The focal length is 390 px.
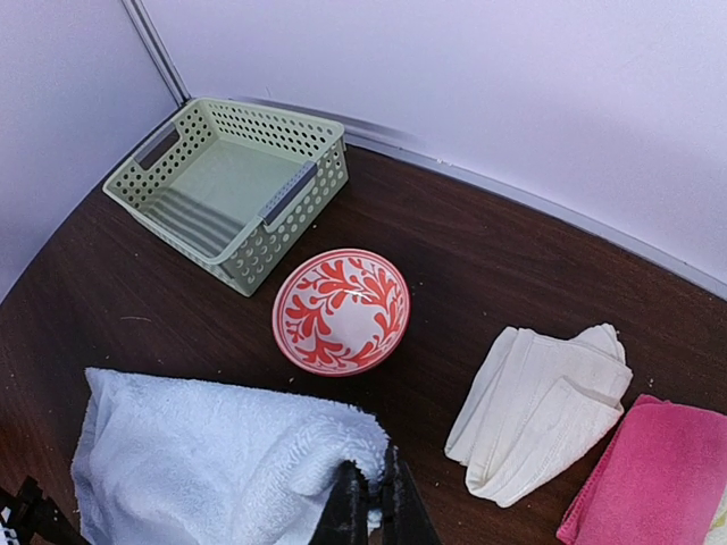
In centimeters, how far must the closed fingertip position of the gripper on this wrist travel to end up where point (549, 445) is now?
20.4

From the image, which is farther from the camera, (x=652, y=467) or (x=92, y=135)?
(x=92, y=135)

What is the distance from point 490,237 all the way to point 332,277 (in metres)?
0.169

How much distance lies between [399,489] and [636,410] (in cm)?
26.2

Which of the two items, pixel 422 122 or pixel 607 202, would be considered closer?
pixel 607 202

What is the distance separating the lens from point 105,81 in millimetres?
576

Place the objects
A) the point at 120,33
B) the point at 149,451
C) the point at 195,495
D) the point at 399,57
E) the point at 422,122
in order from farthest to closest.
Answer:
1. the point at 120,33
2. the point at 422,122
3. the point at 399,57
4. the point at 149,451
5. the point at 195,495

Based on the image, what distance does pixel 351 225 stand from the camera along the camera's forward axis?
0.427 meters

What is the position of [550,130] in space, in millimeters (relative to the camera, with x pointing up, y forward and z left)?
(142, 343, -183)

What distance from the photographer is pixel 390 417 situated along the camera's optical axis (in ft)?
1.009

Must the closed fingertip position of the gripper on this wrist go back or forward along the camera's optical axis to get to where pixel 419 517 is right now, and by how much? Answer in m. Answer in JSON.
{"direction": "back", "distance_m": 0.028}

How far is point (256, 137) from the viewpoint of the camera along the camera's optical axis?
517 mm

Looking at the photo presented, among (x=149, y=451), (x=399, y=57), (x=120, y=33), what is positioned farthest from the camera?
(x=120, y=33)

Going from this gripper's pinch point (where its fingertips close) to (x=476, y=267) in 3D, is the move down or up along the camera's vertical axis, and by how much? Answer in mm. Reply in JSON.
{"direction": "up", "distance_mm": 57}

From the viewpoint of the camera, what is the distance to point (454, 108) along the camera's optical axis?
1.307 ft

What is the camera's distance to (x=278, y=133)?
474 mm

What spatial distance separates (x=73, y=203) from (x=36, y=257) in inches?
6.01

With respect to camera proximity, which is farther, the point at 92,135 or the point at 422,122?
the point at 92,135

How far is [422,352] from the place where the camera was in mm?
335

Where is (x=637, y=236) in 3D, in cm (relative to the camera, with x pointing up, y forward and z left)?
(3.8, 36.3, -30.5)

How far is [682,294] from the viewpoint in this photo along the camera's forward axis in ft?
1.015

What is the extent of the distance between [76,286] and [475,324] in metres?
0.549

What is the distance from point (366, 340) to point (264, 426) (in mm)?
129

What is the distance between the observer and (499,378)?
270mm

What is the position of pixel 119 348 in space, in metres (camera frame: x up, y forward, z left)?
(-0.093, 0.390, 0.299)

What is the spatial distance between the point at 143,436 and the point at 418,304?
284 millimetres

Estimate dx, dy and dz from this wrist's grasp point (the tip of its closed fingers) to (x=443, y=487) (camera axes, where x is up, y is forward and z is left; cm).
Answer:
(-11.8, 17.6, -5.7)
